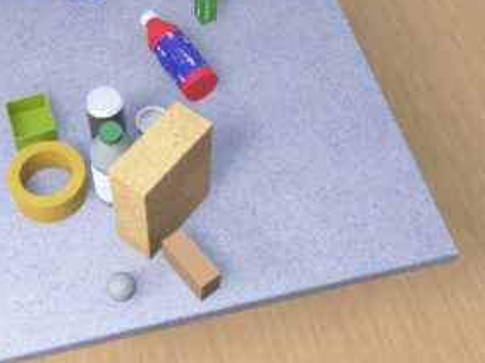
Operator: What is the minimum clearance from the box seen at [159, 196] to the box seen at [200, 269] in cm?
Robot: 1.0
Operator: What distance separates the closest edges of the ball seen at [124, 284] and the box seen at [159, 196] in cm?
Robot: 3.9
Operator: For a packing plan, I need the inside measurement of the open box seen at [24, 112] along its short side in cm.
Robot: 5.9
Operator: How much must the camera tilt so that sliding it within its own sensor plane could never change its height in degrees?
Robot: 31
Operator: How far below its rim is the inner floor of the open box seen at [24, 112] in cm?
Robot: 3.2
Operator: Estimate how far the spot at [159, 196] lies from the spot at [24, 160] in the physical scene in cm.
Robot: 24.6
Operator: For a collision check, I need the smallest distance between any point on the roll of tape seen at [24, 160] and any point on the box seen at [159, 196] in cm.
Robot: 7.3
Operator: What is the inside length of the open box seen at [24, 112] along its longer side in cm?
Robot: 6.9
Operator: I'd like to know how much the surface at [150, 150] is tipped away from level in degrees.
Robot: 0
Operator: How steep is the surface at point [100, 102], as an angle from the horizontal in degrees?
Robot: 1
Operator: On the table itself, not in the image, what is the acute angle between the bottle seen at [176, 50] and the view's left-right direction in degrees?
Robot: 57
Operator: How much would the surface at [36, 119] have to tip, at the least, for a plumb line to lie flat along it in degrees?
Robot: 89
